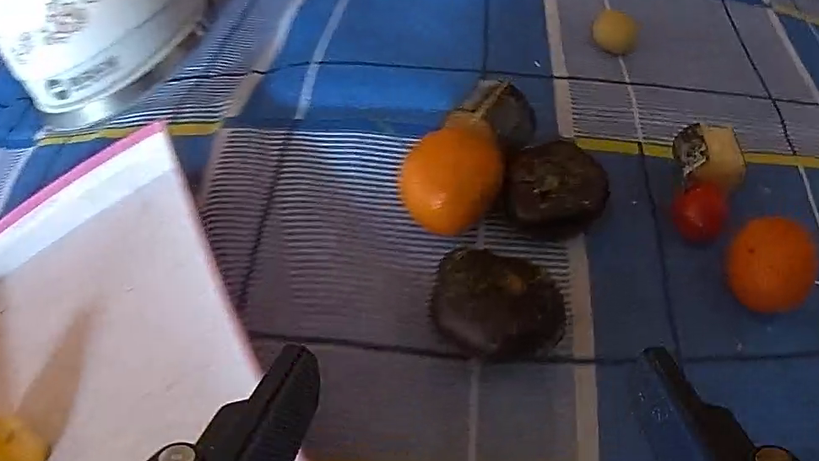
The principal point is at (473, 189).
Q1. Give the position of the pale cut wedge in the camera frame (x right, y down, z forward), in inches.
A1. [4.1, -1.0, 8.2]

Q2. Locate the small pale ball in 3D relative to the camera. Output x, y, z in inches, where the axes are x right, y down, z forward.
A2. [3.2, -4.1, 11.0]

